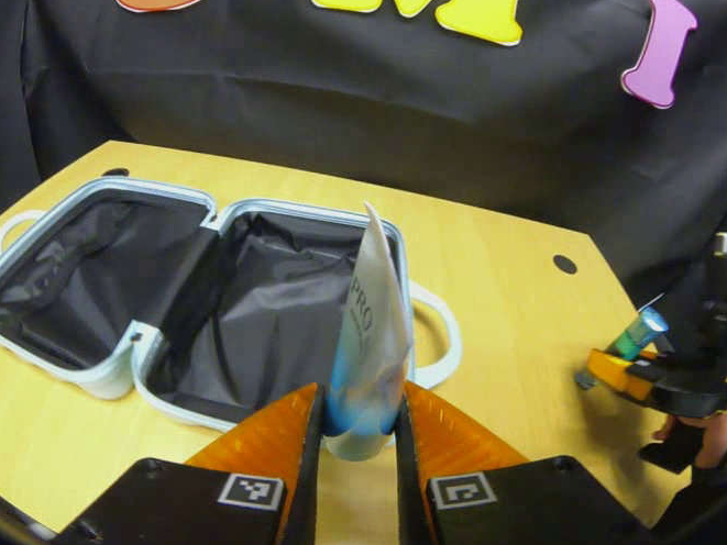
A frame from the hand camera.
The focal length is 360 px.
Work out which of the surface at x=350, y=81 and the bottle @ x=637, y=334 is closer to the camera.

the bottle @ x=637, y=334

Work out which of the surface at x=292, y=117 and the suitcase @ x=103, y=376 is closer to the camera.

the suitcase @ x=103, y=376

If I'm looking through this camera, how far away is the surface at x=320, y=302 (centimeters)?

38.8 centimeters

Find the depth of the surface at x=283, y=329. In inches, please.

13.9 inches

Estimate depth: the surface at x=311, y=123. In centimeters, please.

54.6 centimeters

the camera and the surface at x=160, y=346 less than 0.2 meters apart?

no

